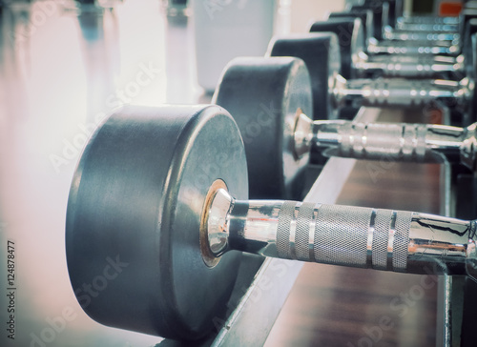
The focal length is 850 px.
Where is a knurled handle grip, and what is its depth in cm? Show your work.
Position in the image: (343, 235)
Edge pixels: (278, 228), (408, 242)
Span in the image = √((408 - 278)² + (242 - 228)²) = 131 px
True span ≈ 8.6 cm
Distance from the camera = focal length × true span / span in the image = 850 × 8.6 / 131 = 55.8 cm
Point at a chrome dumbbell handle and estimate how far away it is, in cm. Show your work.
Position in the image: (387, 140)
Edge pixels: (315, 136), (462, 142)
Span in the image = √((462 - 315)² + (142 - 136)²) = 147 px
True span ≈ 12.6 cm
Distance from the camera = focal length × true span / span in the image = 850 × 12.6 / 147 = 72.9 cm
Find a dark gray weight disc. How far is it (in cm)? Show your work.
Position in the image: (152, 218)
Edge pixels: (136, 331), (169, 106)
Span in the image = √((169 - 136)² + (331 - 106)²) = 227 px
True span ≈ 14.0 cm
Distance from the camera = focal length × true span / span in the image = 850 × 14.0 / 227 = 52.4 cm
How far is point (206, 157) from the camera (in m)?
0.541
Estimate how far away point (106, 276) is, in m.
0.523
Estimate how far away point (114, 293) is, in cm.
52.6
